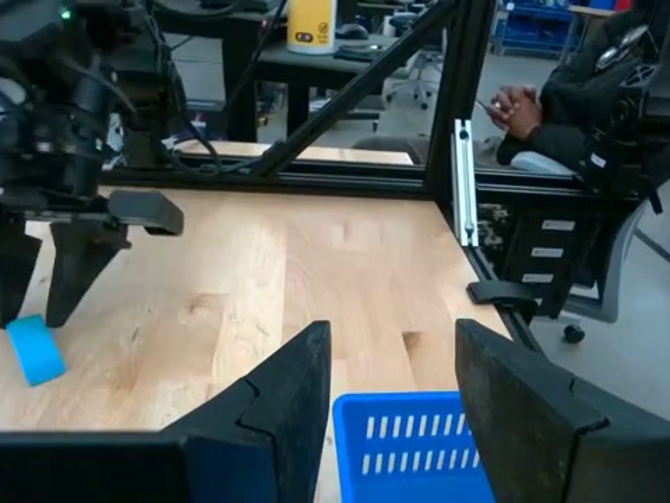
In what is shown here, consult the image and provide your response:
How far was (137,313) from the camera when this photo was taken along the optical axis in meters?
0.347

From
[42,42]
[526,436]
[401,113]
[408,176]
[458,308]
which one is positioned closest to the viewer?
[526,436]

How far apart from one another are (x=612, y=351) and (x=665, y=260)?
2.907 feet

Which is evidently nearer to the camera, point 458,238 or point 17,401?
point 17,401

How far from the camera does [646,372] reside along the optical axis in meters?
1.419

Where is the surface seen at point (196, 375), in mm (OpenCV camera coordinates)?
(-92, 82, 300)

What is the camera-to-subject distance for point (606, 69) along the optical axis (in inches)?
40.88

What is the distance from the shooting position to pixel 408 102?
12.925 feet

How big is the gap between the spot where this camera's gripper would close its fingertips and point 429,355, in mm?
236

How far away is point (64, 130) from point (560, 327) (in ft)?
5.445

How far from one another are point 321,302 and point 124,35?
0.270m

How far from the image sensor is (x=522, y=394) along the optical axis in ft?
0.231

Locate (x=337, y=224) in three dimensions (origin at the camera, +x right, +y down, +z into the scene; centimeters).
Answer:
(0.3, -2.9, 49.3)

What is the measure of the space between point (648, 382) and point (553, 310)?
1.045 meters

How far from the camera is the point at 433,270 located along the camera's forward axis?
1.412 feet

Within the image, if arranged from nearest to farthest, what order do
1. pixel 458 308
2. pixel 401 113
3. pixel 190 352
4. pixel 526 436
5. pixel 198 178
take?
pixel 526 436 < pixel 190 352 < pixel 458 308 < pixel 198 178 < pixel 401 113

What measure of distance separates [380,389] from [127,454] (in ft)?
0.919

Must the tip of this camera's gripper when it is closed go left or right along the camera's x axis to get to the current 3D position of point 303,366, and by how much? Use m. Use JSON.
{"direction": "left", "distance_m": 0.019}

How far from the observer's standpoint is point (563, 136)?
3.312 ft

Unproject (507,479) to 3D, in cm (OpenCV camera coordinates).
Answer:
(3.0, 4.0, 7.7)

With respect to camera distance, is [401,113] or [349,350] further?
[401,113]

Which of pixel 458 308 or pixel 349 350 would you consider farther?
pixel 458 308

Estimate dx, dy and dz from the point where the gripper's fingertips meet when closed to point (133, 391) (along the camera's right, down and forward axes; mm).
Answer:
(-140, 68, 176)

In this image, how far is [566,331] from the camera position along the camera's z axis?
1540 millimetres

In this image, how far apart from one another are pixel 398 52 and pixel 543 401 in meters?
0.473

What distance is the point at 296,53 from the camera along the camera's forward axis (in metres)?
1.008

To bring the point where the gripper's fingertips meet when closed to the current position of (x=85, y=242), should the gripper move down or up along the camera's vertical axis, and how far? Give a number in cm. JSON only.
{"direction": "up", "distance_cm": 2.6}
